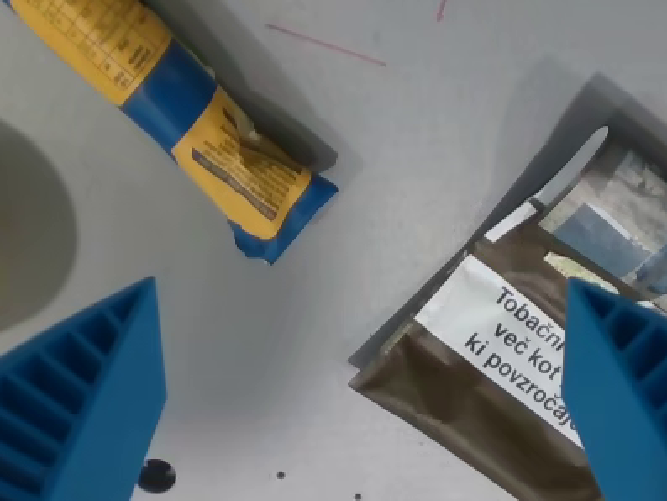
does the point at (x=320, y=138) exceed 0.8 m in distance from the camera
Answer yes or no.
no
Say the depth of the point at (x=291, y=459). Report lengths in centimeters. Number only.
44.1
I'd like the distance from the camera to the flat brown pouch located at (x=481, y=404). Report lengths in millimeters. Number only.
414
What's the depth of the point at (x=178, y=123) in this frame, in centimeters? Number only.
35.1
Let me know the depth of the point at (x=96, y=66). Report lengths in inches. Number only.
13.6
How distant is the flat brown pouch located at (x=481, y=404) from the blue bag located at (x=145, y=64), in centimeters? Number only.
18.9
